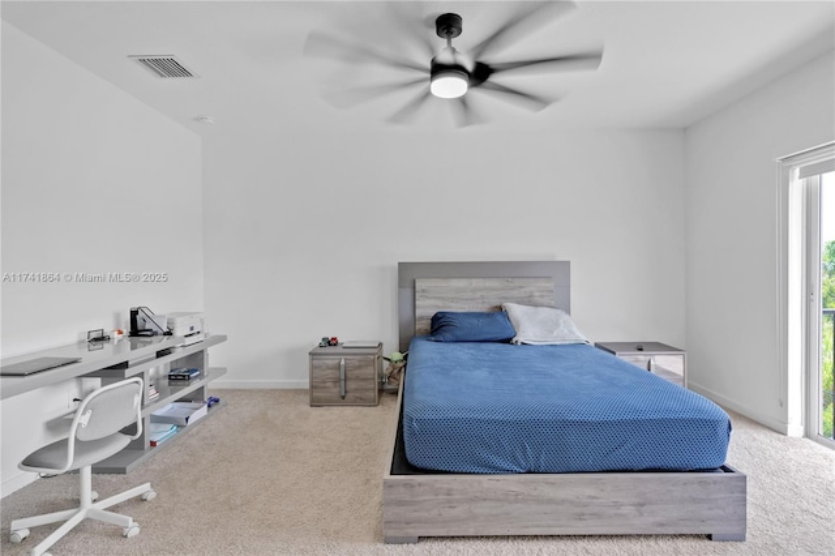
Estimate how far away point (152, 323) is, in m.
3.223
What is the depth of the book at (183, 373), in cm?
336.7
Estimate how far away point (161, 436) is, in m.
2.979
